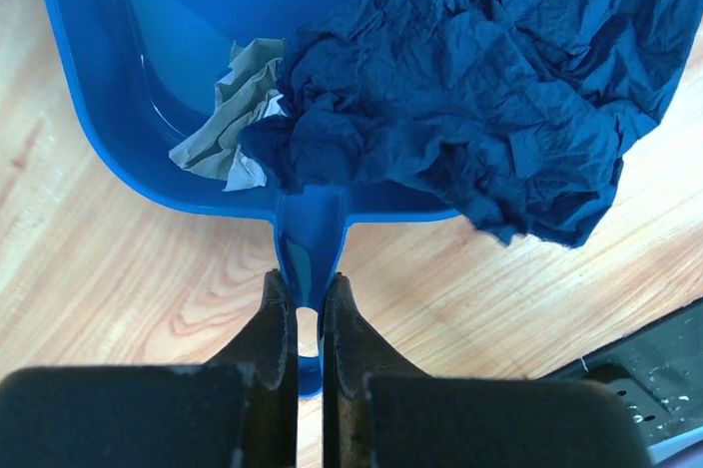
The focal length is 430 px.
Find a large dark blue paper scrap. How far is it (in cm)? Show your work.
Location: (475, 110)
Opposite edges: (267, 118), (661, 118)
Span in the image = 661 - 267 = 394 px
Real span ≈ 9.0 cm
Depth = focal length * real span / span in the image = 430 * 9.0 / 394 = 9.8 cm
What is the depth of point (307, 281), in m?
0.126
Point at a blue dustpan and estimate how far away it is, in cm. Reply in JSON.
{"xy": [186, 78], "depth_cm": 12.2}
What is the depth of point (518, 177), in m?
0.096
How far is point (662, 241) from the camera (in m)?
0.172
